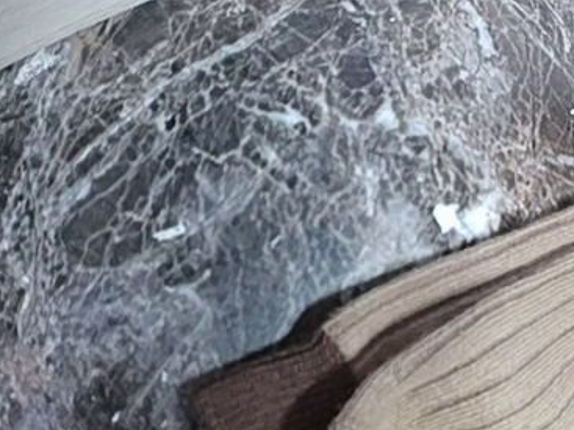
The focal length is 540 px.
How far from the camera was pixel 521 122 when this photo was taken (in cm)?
12.1

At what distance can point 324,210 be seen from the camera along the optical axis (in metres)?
0.104

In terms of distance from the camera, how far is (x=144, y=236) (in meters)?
0.093

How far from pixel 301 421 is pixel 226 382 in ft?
0.051

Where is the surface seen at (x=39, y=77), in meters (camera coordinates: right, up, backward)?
(-0.046, 0.025, -0.090)

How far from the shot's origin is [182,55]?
0.099 metres

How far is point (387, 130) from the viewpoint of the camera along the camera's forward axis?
11.0cm

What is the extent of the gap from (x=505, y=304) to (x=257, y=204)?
0.056 m

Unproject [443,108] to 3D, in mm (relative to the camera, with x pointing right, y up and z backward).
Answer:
(35, 24, -115)

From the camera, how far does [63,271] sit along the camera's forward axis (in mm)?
89

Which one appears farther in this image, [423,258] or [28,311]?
[423,258]

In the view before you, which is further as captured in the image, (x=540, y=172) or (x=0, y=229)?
(x=540, y=172)

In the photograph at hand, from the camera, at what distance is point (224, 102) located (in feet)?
0.329

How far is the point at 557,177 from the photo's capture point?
4.86 inches

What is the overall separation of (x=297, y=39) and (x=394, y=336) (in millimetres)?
62

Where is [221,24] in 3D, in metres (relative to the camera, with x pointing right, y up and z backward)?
(-0.013, 0.038, -0.102)

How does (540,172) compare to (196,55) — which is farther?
(540,172)

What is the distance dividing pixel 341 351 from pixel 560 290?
0.180 feet

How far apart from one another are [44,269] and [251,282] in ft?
0.123

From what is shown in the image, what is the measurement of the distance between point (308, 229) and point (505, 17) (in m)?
0.078

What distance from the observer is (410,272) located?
0.107 m
